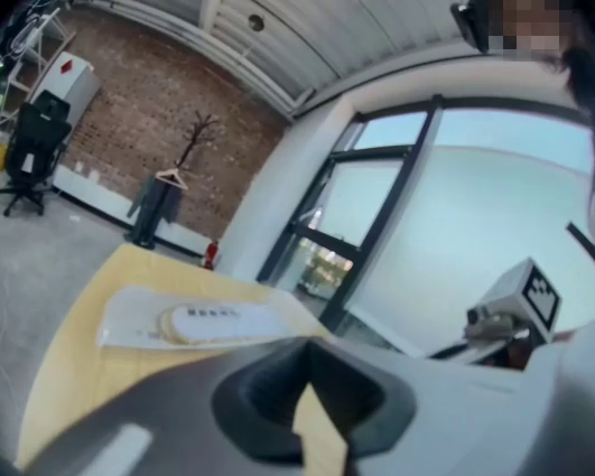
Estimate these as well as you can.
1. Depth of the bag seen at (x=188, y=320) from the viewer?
around 24.7 cm
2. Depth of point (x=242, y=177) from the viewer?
around 243.1 cm
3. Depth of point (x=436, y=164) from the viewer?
around 91.1 cm
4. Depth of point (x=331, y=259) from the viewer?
around 140.6 cm
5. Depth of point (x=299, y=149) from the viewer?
around 169.8 cm
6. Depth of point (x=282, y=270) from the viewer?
around 176.0 cm
